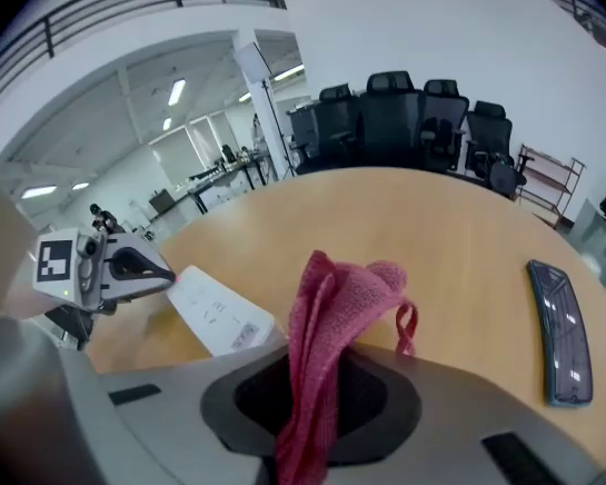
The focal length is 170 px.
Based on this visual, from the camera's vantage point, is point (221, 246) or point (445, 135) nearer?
point (221, 246)

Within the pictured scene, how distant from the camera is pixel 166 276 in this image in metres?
0.18

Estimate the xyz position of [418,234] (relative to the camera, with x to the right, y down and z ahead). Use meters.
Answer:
(0.149, -0.013, 0.192)

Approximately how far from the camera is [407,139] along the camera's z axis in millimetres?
975

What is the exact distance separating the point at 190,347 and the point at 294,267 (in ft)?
0.49

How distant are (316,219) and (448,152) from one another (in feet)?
5.19

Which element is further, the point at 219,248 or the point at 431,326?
the point at 219,248

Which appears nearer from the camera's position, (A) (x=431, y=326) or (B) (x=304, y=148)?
(A) (x=431, y=326)

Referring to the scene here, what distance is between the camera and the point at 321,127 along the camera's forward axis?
157.1cm

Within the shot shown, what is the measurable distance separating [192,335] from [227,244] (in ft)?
0.54

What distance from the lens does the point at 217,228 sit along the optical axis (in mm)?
351

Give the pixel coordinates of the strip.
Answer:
(219, 310)

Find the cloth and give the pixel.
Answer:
(335, 320)

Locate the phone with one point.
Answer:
(563, 329)

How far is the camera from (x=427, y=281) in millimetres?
140

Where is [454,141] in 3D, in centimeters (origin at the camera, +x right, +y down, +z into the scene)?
(120.5, -85.1, 97.6)

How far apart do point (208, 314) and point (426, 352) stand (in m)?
0.20

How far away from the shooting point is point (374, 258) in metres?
0.18

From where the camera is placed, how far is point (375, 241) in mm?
200

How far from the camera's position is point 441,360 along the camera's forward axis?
3.36 inches
